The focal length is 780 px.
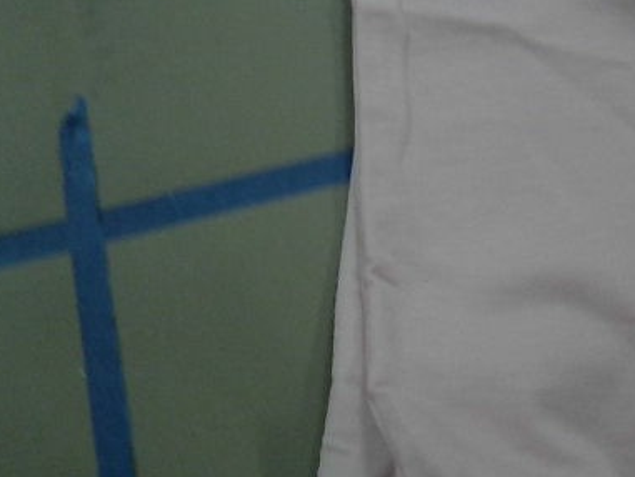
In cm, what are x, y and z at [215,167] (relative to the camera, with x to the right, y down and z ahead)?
(-2.9, -2.1, 22.6)

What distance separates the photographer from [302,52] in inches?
9.26

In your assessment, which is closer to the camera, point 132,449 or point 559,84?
point 132,449

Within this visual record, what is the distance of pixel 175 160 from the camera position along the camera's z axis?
8.94 inches

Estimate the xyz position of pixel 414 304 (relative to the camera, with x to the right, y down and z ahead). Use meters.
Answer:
(0.026, 0.018, 0.210)

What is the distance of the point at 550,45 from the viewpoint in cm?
23.3

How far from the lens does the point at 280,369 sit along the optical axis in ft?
0.69

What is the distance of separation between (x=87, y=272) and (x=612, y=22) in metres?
0.17

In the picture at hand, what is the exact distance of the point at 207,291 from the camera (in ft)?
0.71

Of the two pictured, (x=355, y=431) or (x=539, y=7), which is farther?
(x=539, y=7)

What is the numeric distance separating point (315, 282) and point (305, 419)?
0.04 m

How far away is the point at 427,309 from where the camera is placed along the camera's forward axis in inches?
8.26

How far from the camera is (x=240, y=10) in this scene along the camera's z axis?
239 mm

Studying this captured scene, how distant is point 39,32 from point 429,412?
16.2 centimetres

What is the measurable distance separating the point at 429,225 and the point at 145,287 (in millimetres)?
81

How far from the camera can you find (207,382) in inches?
8.29

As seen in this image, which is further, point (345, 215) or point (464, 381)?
point (345, 215)

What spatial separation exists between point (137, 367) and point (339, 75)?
0.10 meters

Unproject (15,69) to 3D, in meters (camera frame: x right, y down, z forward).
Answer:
(-0.091, -0.051, 0.238)

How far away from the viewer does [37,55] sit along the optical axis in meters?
0.24

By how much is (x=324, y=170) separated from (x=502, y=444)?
0.09 meters
